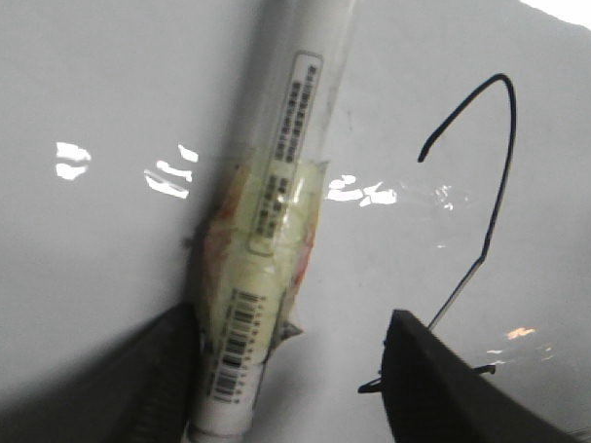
The direct distance between the marker located at (283, 186) and the point at (325, 218) works out to 4.0 cm.
The direct distance between the point at (415, 153) and the point at (329, 167) works out to 3.2 cm.
The direct distance between the point at (325, 99) and the point at (588, 220) works out to 14.4 cm.
The direct distance between the point at (87, 193) and the point at (239, 42) works out to 5.1 cm.
